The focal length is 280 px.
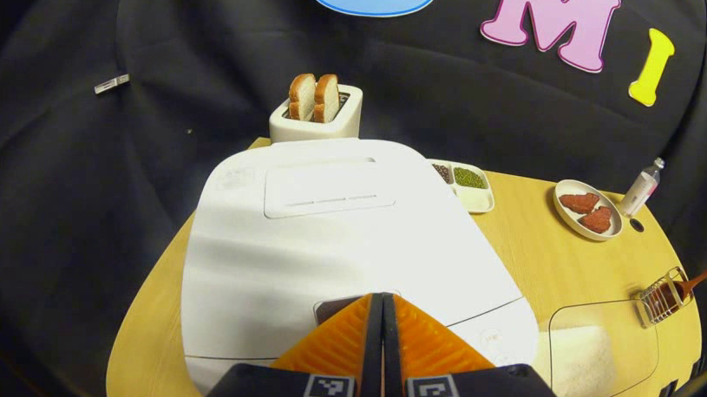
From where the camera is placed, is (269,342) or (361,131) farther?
(361,131)

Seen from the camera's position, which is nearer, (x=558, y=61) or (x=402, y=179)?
(x=402, y=179)

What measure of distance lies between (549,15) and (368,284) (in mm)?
686

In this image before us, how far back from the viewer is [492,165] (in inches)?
26.42

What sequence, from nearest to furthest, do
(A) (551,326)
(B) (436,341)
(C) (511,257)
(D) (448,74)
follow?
(B) (436,341), (A) (551,326), (C) (511,257), (D) (448,74)

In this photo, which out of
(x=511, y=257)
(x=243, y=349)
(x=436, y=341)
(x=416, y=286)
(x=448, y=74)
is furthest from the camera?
(x=448, y=74)

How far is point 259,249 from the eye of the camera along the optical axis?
6.58 inches

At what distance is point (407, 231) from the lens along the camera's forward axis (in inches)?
7.30

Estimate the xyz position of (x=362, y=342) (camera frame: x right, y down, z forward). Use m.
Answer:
(0.002, 0.066, 0.098)

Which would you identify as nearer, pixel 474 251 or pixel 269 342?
pixel 269 342

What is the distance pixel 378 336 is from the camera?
10.1 centimetres

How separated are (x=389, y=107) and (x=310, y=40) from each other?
249mm

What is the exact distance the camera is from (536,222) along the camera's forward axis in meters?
0.48

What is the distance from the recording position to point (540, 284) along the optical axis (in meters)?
0.36

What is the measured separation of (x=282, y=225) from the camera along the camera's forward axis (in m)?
0.18

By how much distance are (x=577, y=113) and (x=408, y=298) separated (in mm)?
701

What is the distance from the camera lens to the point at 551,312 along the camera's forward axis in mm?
314

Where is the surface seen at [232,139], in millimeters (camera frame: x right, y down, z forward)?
(-331, -175, 690)

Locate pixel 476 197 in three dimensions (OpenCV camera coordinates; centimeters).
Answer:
(24.7, -0.1, 51.9)

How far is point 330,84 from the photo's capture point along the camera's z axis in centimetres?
41.0

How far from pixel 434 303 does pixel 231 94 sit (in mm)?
672

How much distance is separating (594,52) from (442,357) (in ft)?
2.50

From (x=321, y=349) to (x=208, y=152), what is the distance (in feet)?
2.55
